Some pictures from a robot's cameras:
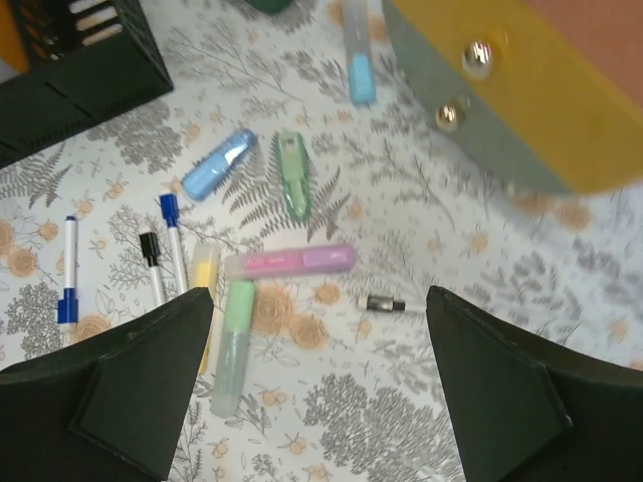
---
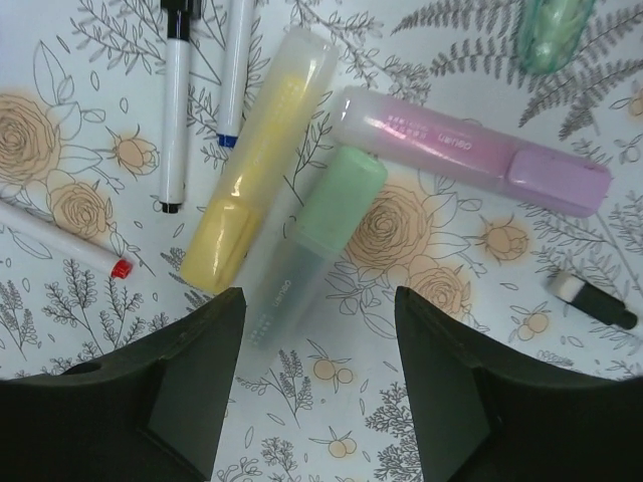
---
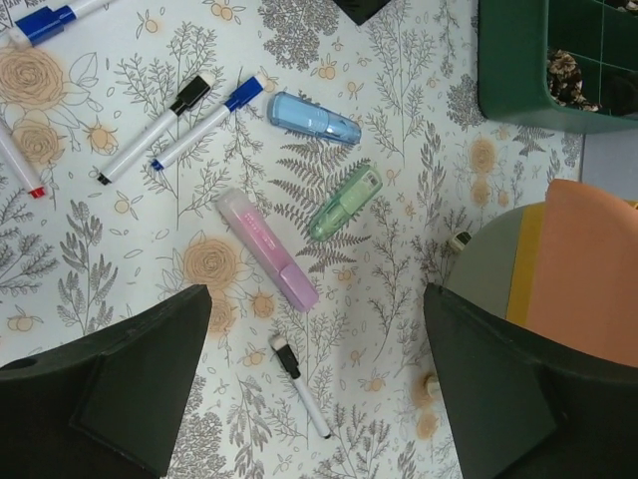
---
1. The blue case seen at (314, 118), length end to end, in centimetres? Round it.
9 cm
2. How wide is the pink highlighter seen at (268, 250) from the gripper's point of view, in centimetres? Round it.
2 cm
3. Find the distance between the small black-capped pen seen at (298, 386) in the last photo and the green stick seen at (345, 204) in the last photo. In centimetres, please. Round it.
16 cm
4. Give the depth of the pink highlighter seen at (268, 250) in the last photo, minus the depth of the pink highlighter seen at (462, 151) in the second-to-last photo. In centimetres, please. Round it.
15 cm
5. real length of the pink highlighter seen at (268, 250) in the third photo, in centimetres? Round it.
12 cm
